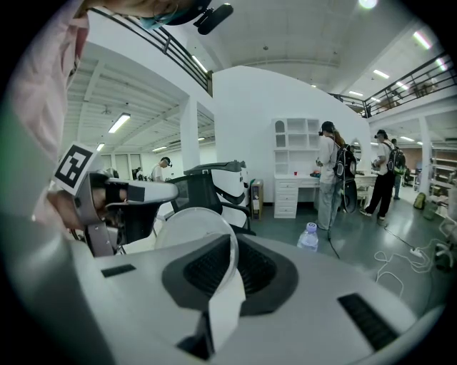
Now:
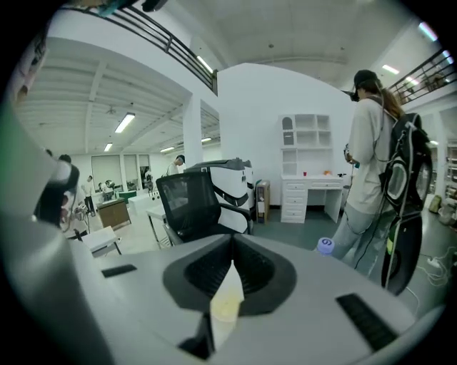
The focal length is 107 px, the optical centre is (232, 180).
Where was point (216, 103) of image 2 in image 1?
[211, 105]
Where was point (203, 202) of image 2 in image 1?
[204, 202]
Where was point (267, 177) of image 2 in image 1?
[260, 176]
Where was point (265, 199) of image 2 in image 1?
[259, 197]
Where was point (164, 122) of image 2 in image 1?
[158, 122]
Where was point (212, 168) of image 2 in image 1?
[213, 170]
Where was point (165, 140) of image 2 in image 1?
[157, 140]
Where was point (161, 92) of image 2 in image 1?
[158, 92]
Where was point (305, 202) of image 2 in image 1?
[296, 199]
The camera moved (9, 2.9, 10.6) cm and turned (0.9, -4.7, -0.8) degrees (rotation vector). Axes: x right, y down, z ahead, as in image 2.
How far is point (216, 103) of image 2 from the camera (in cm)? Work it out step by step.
In image 1: (211, 105)
Lens distortion: too large to triangulate
Estimated depth ≈ 219.8 cm
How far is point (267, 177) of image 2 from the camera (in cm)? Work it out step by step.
In image 1: (260, 176)
Lens distortion: small
Corrected for the turn = (260, 176) rotated by (-0.9, 4.7, 0.8) degrees = (270, 178)
Shift in x = 270 − 267 = 3 px, too small to triangulate
Estimated depth ≈ 215.2 cm
